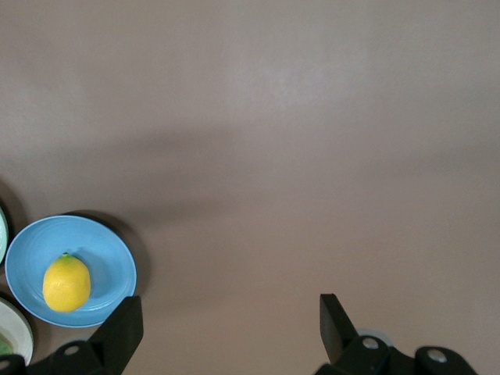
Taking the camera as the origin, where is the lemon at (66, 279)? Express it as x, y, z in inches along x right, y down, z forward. (-10.8, 5.3, 17.5)
